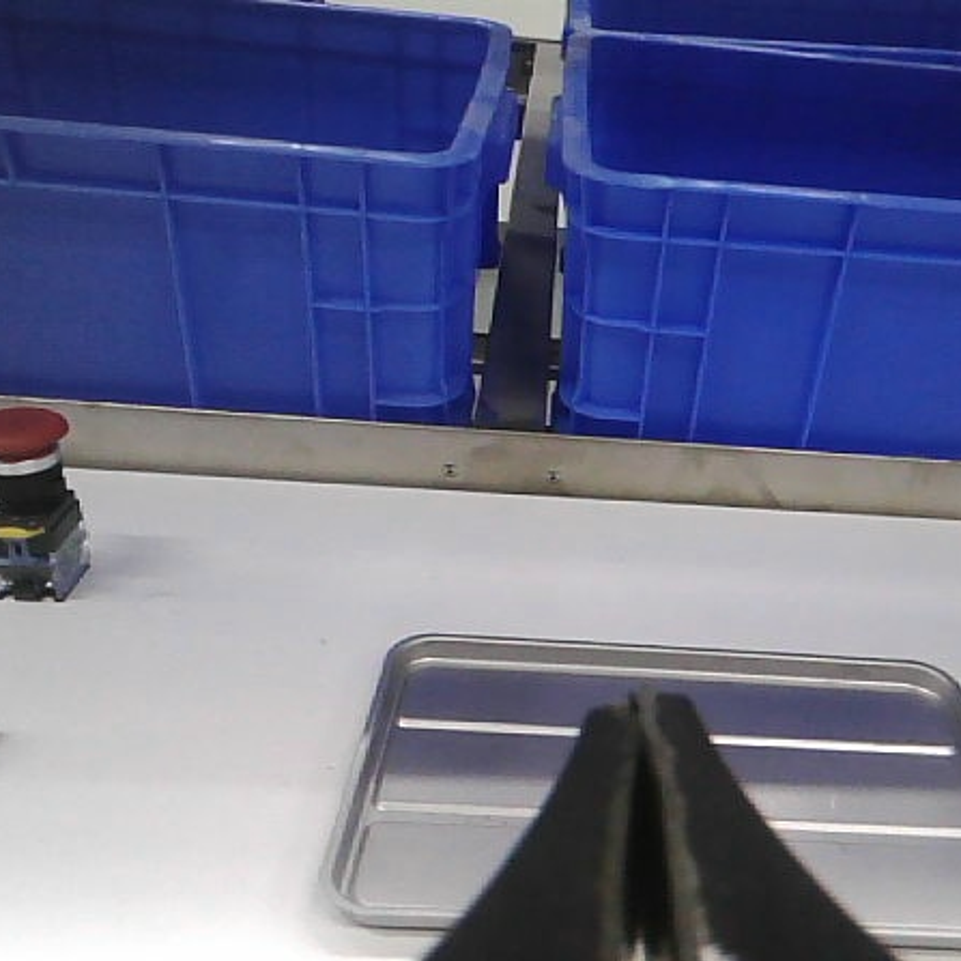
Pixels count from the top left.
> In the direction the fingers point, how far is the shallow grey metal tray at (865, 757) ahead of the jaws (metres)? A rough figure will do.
0.25 m.
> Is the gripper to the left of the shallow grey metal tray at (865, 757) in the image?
Yep
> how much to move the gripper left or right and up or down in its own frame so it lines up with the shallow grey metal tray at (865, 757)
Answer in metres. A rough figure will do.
Right by 0.09 m; down by 0.17 m.
